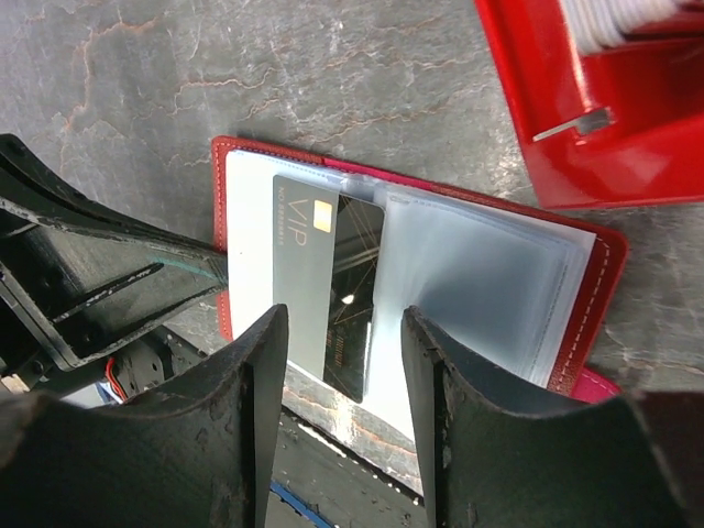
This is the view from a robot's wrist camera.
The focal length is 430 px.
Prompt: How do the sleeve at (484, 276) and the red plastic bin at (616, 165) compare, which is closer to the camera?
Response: the red plastic bin

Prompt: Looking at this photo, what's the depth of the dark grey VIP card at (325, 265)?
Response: 6.6 inches

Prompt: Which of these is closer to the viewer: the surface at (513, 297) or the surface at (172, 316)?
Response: the surface at (513, 297)

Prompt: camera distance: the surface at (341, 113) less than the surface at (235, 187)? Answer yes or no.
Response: yes

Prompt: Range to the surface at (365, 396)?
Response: 6.9 inches

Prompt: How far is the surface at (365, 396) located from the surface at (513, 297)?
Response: 3.0 inches

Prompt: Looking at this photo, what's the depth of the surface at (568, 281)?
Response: 4.6 inches

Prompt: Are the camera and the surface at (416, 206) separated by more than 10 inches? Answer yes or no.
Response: no

